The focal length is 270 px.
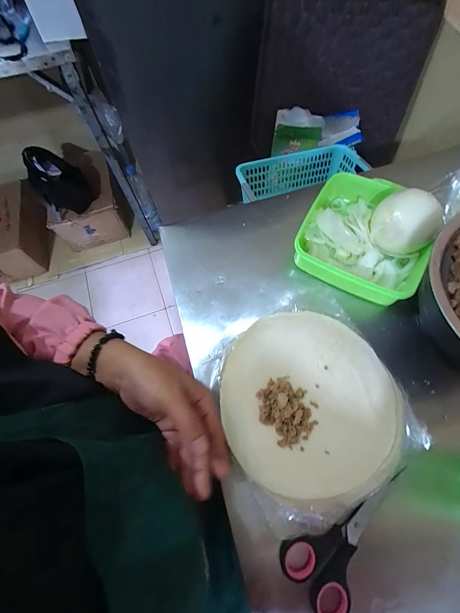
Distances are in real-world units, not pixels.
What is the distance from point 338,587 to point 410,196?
0.390 metres

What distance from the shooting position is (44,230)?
115.0 centimetres

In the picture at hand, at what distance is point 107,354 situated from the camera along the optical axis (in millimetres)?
267

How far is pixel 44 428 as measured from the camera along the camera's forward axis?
189 millimetres

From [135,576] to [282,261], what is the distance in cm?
44.4

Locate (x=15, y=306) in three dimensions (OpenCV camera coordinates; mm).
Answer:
(-238, 0, 301)

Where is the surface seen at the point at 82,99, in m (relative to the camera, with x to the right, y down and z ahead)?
(-0.389, -0.547, 0.719)

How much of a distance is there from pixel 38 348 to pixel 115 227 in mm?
1034

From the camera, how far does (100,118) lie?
78.7 centimetres

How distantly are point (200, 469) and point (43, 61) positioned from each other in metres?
0.852

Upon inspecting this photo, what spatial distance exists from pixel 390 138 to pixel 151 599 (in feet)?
2.925

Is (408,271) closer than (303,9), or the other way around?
(408,271)

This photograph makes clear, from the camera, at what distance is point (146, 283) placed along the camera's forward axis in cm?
122.1

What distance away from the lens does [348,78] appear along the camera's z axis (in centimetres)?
60.7

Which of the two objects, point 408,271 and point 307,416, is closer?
point 307,416

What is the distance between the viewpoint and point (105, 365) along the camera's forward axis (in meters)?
0.266

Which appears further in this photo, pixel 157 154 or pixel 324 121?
pixel 157 154

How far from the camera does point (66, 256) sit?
4.189 feet

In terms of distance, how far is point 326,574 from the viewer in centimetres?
24.4

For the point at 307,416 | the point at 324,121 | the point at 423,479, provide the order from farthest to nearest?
the point at 324,121 → the point at 423,479 → the point at 307,416

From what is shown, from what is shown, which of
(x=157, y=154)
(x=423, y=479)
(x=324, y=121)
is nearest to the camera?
(x=423, y=479)

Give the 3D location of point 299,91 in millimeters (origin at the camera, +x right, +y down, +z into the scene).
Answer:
(169, -526, 664)

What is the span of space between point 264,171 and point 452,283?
56.6 cm
